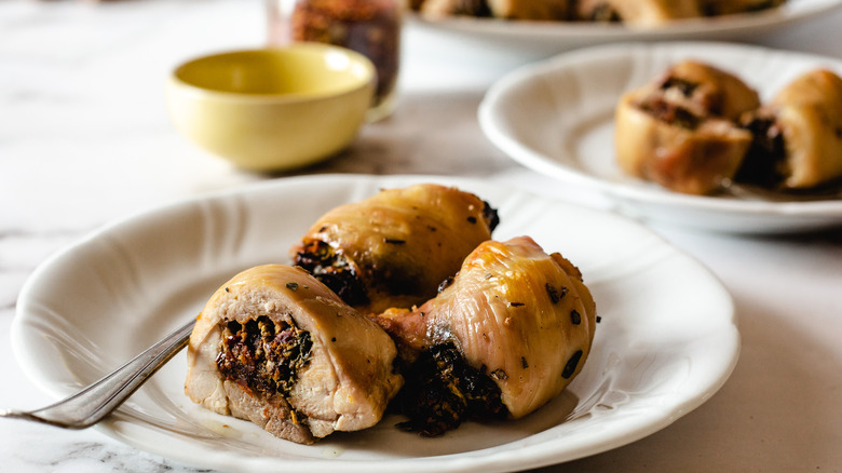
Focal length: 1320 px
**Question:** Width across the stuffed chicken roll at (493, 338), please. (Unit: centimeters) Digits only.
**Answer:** 5.2

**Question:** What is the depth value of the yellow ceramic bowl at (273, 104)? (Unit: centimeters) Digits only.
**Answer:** 63.8

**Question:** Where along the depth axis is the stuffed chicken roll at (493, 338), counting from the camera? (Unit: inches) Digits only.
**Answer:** 17.1

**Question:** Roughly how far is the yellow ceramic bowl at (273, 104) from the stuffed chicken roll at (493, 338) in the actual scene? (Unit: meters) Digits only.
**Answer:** 0.246

